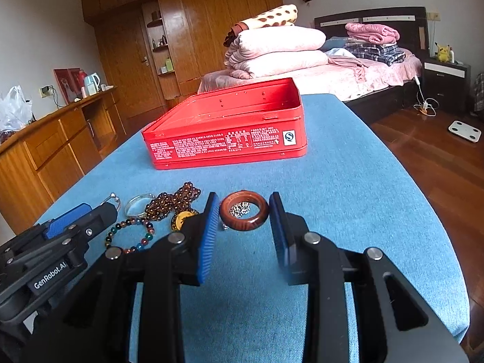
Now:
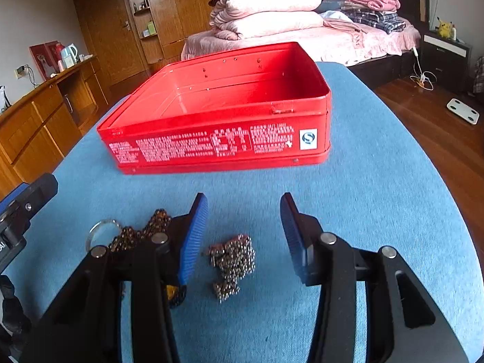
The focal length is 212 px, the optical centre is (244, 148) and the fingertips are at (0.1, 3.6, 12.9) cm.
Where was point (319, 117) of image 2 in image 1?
[294, 122]
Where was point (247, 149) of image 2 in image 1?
[249, 145]
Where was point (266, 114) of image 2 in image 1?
[260, 120]
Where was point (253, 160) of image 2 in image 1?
[253, 154]
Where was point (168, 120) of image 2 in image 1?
[198, 125]
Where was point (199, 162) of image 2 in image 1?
[216, 156]
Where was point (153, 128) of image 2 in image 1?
[187, 131]
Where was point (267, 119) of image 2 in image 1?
[260, 124]
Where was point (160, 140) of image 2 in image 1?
[190, 140]
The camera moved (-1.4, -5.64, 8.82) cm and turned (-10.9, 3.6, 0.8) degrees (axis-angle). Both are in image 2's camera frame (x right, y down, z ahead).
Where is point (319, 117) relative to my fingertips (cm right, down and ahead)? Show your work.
Match in image 1: (294, 122)
Lens distortion: small
Without the rotation = (294, 122) rotated by (10.9, -3.6, -0.8) degrees = (281, 80)
Disparity in x = 281 - 319 = -38 px
Pixels from centre = 281 - 244 = 37 px
Depth = (focal length × move right - pixels from centre × move ahead) / disparity = (212 × (-1.4) - 37 × 8.82) / (-38) = (-296.8 - 326.34) / (-38) = -623.14 / (-38) = 16.4 cm
Right of the camera ≈ 6.1 cm
Down from the camera ≈ -2.5 cm
Offset = (right, down, depth) - fingertips = (6.1, -2.5, 16.4) - (0.1, 3.6, 12.9) = (6.0, -6.1, 3.5) cm
Would the fingertips close on that exact spot? no
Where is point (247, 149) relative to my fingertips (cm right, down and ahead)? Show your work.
Match in image 1: (249, 145)
Lens distortion: small
Without the rotation = (249, 145) rotated by (10.9, -3.6, -0.8) degrees = (235, 104)
Disparity in y = 104 - 149 = -45 px
Pixels from centre = 104 - 148 = -44 px
Depth = (focal length × move down - pixels from centre × move ahead) / disparity = (212 × (-5.64) - (-44) × 8.82) / (-45) = (-1195.68 - (-388.08)) / (-45) = -807.6 / (-45) = 17.9 cm
Right of the camera = (x - centre x) × depth / focal length = (247 - 244) × 17.9 / 212 = 0.3 cm
Down from the camera = (y - centre y) × depth / focal length = (149 - 148) × 17.9 / 212 = 0.1 cm
Offset = (right, down, depth) - fingertips = (0.3, 0.1, 17.9) - (0.1, 3.6, 12.9) = (0.2, -3.5, 5.0) cm
Would the fingertips close on that exact spot? no
